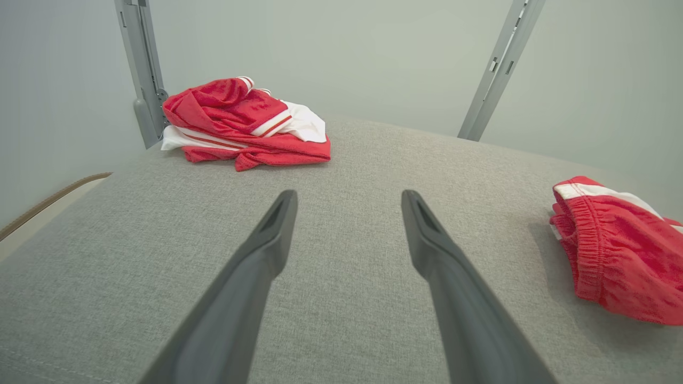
**Question:** how much deeper in the frame is point (557, 93) than point (614, 232)
**Answer:** ~517 mm.

**Question:** how much deeper in the frame is point (579, 172) than point (629, 241)
**Answer:** ~258 mm.

**Question:** how much deeper in the frame is point (533, 292) than point (406, 357)
**Answer:** ~46 mm.

**Question:** If I'm looking through this camera, how far away is point (411, 102)?
**Answer:** ~788 mm.

